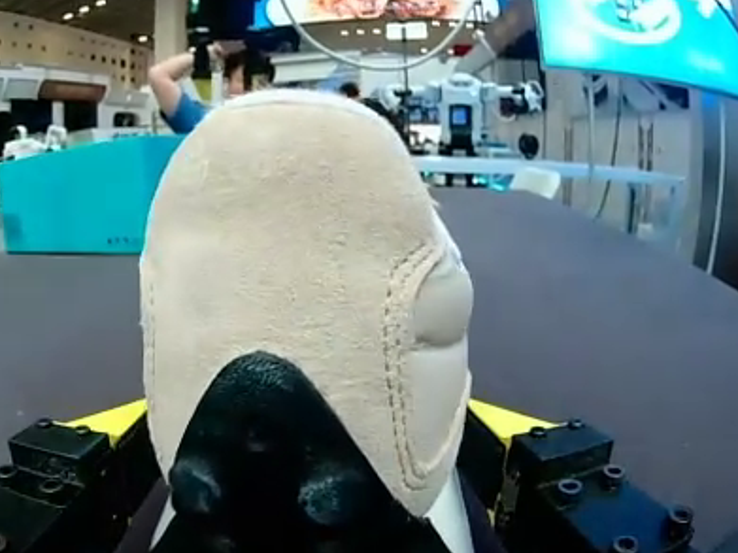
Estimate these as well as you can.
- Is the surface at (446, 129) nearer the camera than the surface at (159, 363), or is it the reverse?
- The surface at (159, 363)
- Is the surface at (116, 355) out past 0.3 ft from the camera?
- Yes
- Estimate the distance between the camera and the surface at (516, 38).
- 15 ft
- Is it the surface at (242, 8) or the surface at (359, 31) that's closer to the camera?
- The surface at (242, 8)
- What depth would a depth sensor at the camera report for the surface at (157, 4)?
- 16 ft
